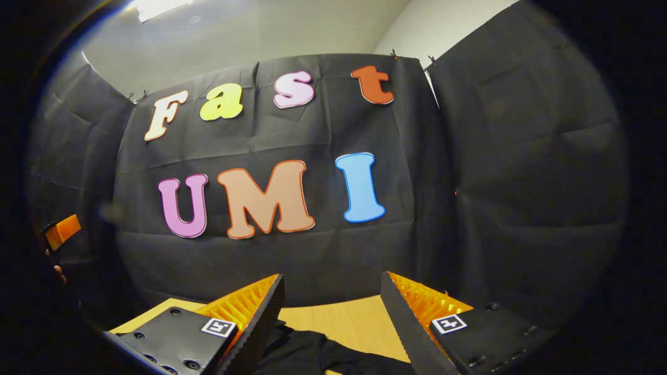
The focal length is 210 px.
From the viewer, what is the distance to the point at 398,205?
81.3 centimetres

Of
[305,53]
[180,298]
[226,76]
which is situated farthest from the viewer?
[305,53]

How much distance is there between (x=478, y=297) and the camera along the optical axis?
662 millimetres

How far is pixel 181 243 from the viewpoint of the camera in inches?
26.50

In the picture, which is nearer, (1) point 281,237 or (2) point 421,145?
(1) point 281,237

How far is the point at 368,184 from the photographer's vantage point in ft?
2.676

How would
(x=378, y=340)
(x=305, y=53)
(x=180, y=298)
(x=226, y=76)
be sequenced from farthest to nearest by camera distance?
(x=305, y=53)
(x=226, y=76)
(x=180, y=298)
(x=378, y=340)

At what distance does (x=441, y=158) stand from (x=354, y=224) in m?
0.547

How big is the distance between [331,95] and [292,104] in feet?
0.618

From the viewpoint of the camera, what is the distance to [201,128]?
2.543 ft

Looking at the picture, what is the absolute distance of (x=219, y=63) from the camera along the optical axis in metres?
1.829

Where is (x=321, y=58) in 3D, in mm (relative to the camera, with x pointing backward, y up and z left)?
(-931, 812, 57)

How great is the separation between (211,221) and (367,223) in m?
0.624

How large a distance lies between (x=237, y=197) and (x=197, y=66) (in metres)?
2.387

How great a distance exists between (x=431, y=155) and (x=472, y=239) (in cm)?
48.6

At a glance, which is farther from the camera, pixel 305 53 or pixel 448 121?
pixel 305 53

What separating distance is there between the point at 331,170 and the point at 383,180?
0.214 meters

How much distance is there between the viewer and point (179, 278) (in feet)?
2.093

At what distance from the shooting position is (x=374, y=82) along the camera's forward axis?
0.929m

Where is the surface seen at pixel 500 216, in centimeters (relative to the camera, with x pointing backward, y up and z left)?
(-65.6, -12.3, -70.9)

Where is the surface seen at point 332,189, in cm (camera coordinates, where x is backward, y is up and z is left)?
(-79.5, -0.8, 0.4)

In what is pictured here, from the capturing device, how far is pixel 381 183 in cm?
82.6

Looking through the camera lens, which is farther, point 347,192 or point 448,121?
point 448,121
